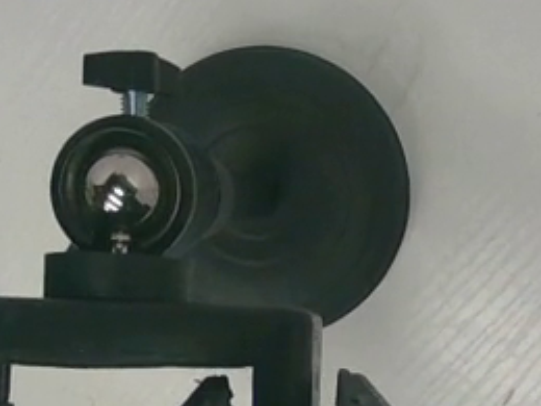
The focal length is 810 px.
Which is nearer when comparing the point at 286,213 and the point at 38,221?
the point at 286,213

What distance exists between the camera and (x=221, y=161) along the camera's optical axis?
0.310 meters

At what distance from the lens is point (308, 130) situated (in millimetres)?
306

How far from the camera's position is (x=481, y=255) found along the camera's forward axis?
1.023 ft

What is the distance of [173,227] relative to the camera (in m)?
0.147

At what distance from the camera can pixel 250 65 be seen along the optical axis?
1.028 feet

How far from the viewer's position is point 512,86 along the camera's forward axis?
311 mm

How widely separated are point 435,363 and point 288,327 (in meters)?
0.199

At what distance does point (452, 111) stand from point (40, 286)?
0.591 feet

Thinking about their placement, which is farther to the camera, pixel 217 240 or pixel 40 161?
pixel 40 161

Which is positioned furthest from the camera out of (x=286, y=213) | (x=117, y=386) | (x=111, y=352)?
(x=117, y=386)

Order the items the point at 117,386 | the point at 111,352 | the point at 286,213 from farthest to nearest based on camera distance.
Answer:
1. the point at 117,386
2. the point at 286,213
3. the point at 111,352

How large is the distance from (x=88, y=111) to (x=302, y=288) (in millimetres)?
113

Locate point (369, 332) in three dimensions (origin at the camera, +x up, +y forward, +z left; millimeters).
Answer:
(-51, 318, -39)

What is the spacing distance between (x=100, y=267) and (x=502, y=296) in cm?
21.1

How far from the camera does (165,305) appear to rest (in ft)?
0.437

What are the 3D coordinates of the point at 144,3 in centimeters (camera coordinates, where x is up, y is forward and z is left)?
(7.8, 33.1, 4.9)

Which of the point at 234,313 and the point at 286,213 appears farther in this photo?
the point at 286,213

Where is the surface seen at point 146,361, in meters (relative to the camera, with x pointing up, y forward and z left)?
(-0.026, 0.131, 0.020)

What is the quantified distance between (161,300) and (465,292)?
7.83 inches

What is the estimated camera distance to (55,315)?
133 mm

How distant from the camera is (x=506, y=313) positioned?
0.310 metres

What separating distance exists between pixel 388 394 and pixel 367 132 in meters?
0.103
